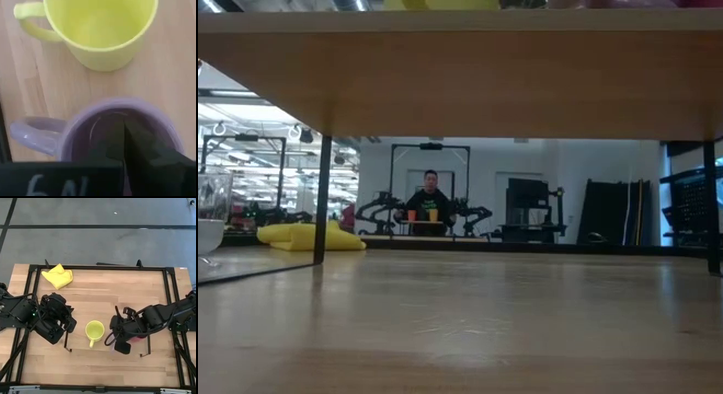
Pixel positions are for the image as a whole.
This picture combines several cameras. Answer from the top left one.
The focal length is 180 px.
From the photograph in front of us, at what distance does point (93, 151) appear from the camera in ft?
0.222

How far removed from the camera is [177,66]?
8.68 inches

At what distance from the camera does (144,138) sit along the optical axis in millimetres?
77

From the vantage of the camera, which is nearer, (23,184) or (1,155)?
(23,184)

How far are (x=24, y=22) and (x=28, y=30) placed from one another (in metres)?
0.014

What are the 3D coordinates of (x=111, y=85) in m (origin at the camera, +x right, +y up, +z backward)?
(0.017, 0.016, -0.225)

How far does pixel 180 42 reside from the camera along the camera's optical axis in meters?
0.222

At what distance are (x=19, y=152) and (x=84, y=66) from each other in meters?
0.261

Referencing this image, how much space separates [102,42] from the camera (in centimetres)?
21.7

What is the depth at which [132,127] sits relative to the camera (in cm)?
9.2

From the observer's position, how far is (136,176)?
7.3cm

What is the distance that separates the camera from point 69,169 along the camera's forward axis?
0.122ft

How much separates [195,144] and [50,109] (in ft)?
0.900

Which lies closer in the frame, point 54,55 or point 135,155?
point 135,155

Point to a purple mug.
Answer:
(95,136)

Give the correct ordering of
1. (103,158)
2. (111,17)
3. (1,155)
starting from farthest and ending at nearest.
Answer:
(1,155) > (111,17) > (103,158)

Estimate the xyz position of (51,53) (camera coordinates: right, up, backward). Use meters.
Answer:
(-0.059, 0.057, -0.233)

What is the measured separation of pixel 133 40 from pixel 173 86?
111mm
